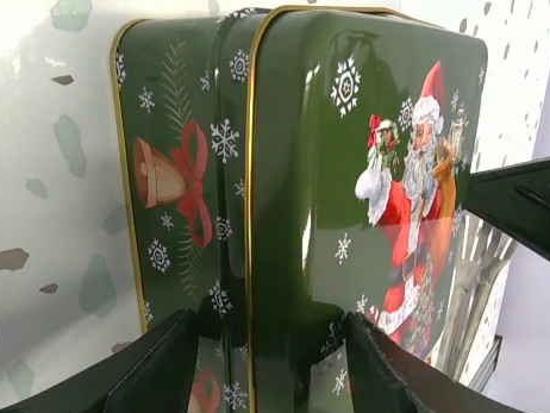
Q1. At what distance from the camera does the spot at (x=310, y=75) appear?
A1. 107 millimeters.

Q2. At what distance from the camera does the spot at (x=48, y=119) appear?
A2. 131 millimeters.

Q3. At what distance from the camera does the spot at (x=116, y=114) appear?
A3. 146 millimeters.

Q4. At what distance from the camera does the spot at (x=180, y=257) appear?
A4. 143 millimeters.

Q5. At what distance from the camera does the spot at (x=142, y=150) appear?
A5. 142 millimeters.

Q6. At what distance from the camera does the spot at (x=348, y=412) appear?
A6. 158 millimeters.

